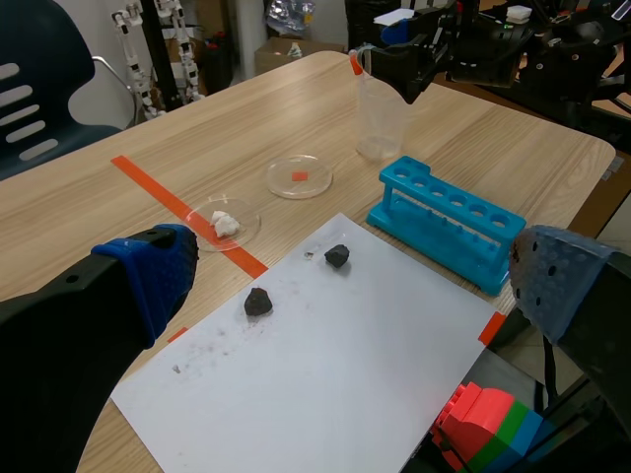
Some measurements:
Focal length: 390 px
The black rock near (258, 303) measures 1.0 inches across.
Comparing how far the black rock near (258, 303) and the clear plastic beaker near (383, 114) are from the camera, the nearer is the black rock.
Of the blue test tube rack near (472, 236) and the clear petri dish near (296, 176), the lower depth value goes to the blue test tube rack.
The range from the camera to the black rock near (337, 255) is 16.0 inches.
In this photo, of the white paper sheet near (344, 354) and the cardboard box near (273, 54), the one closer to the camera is the white paper sheet.
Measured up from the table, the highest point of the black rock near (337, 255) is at 0.8 inches.
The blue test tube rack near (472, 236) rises 3.1 inches from the table.
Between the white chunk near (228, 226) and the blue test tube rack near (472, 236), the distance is 10.9 inches.
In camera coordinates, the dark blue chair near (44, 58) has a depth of 37.9 inches.
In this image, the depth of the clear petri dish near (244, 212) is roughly 18.9 inches.
